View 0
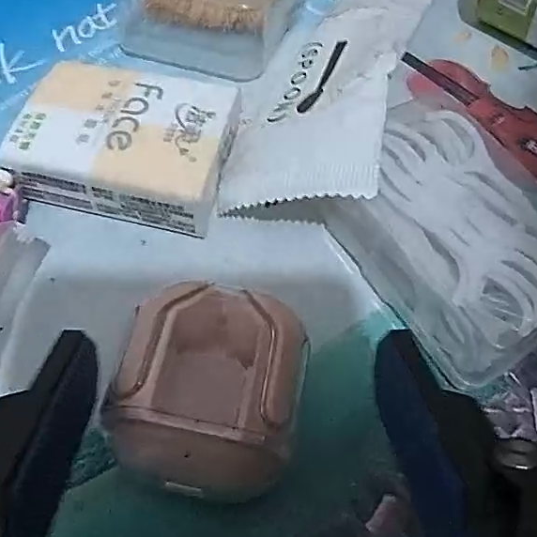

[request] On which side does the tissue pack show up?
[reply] left
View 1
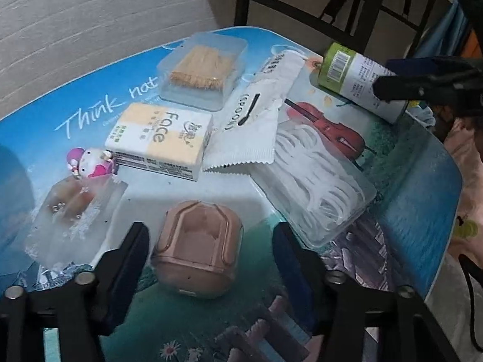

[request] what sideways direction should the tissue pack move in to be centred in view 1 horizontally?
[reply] right
